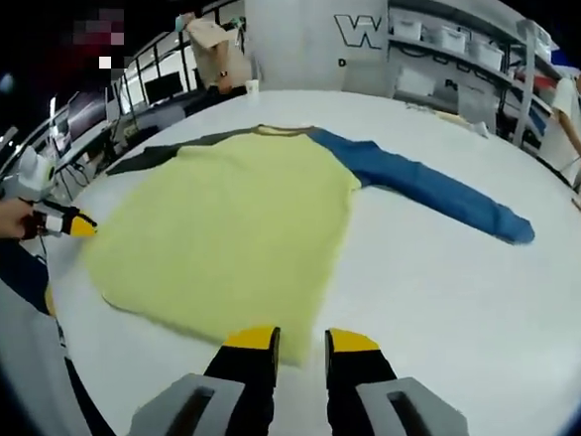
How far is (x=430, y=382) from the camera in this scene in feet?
0.281

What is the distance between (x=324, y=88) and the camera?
229.3 centimetres

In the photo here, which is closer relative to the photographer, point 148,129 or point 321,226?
point 321,226

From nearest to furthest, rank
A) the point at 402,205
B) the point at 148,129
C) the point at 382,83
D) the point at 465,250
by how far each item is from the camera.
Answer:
the point at 465,250 < the point at 402,205 < the point at 382,83 < the point at 148,129

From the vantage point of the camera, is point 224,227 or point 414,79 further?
point 414,79

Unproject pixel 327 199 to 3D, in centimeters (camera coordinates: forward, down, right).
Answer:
(23.2, -2.1, 4.1)

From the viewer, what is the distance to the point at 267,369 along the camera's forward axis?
0.065 m

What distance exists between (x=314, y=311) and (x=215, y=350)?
79mm

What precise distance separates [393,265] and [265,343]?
130 mm

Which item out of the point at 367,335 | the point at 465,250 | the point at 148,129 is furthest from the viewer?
the point at 148,129

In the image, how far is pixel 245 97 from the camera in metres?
0.884

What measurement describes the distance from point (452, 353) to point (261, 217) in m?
0.220

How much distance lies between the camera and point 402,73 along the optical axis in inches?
59.09

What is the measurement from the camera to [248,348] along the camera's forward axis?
8.0cm

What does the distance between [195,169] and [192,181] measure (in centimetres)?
4.0

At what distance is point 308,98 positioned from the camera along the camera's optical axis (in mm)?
710

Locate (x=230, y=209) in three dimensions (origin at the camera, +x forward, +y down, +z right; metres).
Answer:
(0.235, -0.011, -0.069)

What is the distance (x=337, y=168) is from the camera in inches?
10.98

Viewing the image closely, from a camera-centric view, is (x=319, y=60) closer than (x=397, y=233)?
No

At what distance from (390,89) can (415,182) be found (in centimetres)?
163.6

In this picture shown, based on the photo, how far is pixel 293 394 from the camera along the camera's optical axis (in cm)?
9.7

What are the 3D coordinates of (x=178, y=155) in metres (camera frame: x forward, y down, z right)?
(0.367, -0.129, -0.223)

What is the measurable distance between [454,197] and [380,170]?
0.116m
